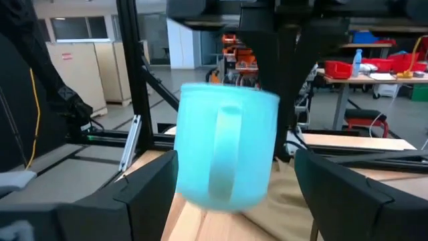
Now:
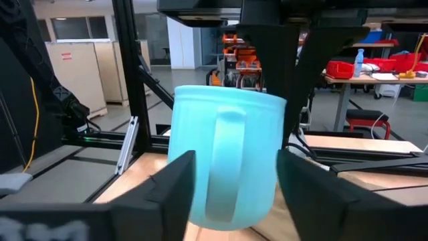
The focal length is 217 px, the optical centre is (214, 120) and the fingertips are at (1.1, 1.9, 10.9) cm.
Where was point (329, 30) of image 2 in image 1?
[319, 36]
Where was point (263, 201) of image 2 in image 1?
[257, 187]
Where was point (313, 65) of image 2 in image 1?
[306, 67]
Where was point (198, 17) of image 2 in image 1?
[202, 23]
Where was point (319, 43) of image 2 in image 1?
[311, 47]
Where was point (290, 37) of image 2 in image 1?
[284, 41]
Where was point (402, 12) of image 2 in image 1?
[381, 21]
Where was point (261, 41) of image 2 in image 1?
[258, 45]
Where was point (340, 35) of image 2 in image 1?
[328, 40]
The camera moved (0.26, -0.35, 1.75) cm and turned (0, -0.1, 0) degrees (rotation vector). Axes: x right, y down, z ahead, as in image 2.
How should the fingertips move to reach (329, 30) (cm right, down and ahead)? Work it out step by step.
In image 1: (319, 36)
Lens distortion: small
With the camera's turn undone = (319, 36) rotated by (0, 0.1, 0) degrees = (319, 36)
Shift in x = 319 - 329 = -10 px
Pixels from centre = 319 - 214 = 105 px
Depth = (focal length * move right - pixels from centre * move ahead) / shift = (217 * 0.26 - 105 * 1.75) / (-10) = (56.42 - 183.75) / (-10) = -127.33 / (-10) = 12.7 cm
Right of the camera = (x - centre x) * depth / focal length = (329 - 214) * 12.7 / 217 = 6.7 cm
Down from the camera = (y - centre y) * depth / focal length = (30 - 120) * 12.7 / 217 = -5.3 cm
Offset = (right, down, depth) - fingertips = (6.7, -5.3, 12.7) - (1.1, 1.9, 10.9) = (5.6, -7.2, 1.8) cm
Between the fingers? no
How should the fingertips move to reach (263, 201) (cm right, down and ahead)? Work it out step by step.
In image 1: (257, 187)
Lens distortion: small
With the camera's turn undone = (257, 187) rotated by (0, 0.1, 0) degrees = (257, 187)
Shift in y = 187 - 201 = -14 px
Pixels from centre = 187 - 120 = 67 px
Depth = (focal length * move down - pixels from centre * move ahead) / shift = (217 * (-0.35) - 67 * 1.75) / (-14) = (-75.95 - 117.25) / (-14) = -193.2 / (-14) = 13.8 cm
Right of the camera = (x - centre x) * depth / focal length = (263 - 214) * 13.8 / 217 = 3.1 cm
Down from the camera = (y - centre y) * depth / focal length = (201 - 120) * 13.8 / 217 = 5.2 cm
Offset = (right, down, depth) - fingertips = (3.1, 5.2, 13.8) - (1.1, 1.9, 10.9) = (2.0, 3.3, 2.9) cm
Between the fingers? no
